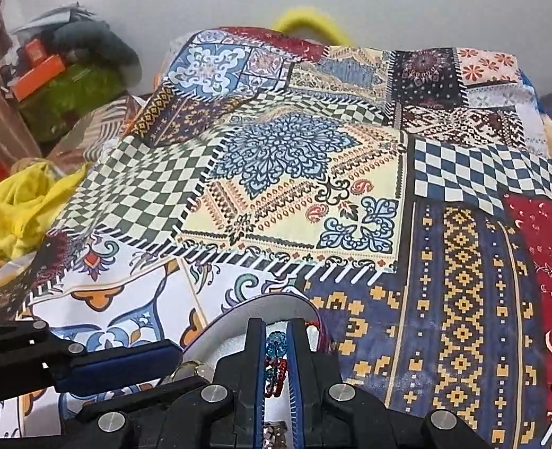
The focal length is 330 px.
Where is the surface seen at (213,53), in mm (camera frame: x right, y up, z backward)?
(-113, 319, -544)

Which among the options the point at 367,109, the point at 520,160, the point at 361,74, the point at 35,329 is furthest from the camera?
the point at 361,74

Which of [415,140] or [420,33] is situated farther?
[420,33]

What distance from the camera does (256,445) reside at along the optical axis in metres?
0.063

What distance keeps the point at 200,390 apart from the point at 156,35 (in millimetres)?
1701

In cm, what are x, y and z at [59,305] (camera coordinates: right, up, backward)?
(-16.2, -5.8, -20.1)

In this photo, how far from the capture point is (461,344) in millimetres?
147

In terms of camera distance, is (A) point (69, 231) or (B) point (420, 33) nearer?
(A) point (69, 231)

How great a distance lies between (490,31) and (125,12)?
1.635m

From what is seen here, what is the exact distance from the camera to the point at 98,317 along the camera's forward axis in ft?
0.690

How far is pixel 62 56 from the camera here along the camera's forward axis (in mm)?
1156

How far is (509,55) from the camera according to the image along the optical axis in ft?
1.522

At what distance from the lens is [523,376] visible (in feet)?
0.397

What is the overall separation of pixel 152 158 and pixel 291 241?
11.27 inches

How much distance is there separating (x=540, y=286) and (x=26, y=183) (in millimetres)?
810

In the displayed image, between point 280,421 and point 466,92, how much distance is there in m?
0.579

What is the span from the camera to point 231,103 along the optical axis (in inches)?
18.49

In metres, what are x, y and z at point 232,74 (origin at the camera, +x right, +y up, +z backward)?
(-0.074, 0.264, -0.529)

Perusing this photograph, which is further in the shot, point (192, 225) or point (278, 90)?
point (278, 90)

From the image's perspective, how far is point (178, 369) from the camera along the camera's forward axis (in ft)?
0.454

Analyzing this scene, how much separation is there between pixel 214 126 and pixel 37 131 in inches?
64.08

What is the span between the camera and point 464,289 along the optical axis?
0.168 metres

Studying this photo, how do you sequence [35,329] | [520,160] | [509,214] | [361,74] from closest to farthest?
[35,329] → [509,214] → [520,160] → [361,74]
